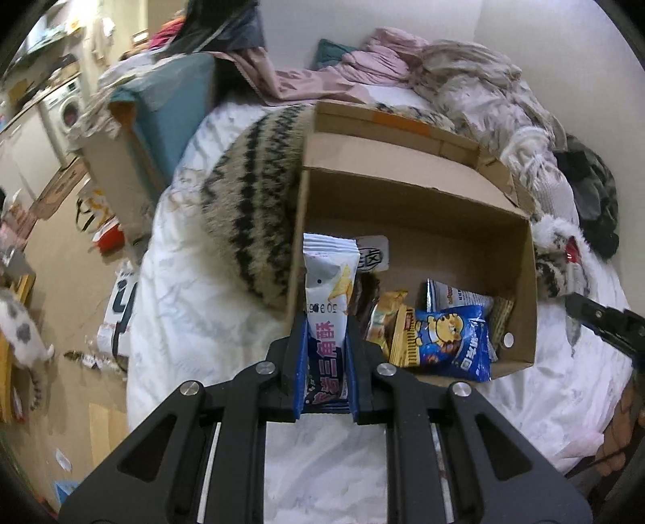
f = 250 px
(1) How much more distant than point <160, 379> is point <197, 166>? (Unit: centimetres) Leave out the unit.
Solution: 21
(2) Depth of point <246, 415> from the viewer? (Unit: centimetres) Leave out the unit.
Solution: 6
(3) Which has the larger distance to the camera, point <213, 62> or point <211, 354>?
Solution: point <213, 62>
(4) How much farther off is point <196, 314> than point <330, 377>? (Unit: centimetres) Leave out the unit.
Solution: 17
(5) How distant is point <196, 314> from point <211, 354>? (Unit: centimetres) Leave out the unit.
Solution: 6
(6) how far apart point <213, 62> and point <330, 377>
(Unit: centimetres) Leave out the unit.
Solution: 85
